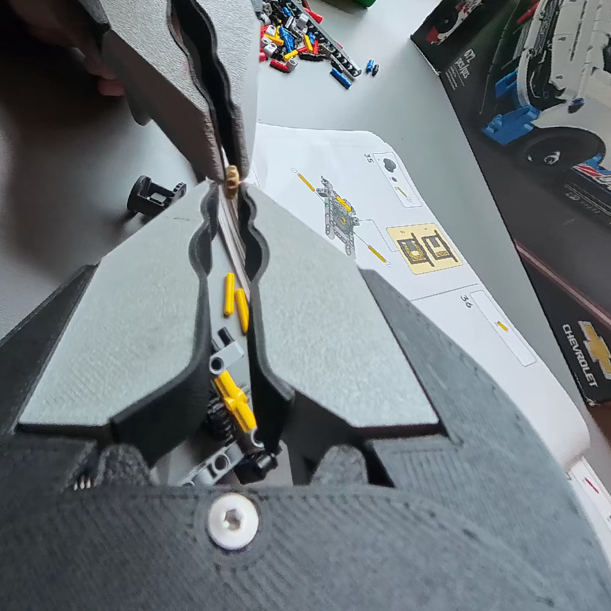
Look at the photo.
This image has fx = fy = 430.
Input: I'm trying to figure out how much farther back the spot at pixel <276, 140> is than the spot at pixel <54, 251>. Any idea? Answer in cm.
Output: 11.2 cm
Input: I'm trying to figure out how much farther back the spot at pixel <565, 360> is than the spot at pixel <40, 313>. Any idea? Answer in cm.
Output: 30.1 cm
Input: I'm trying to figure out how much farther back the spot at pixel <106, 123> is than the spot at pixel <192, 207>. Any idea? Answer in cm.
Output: 10.9 cm
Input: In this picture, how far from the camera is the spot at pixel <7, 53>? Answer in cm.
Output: 19.7 cm
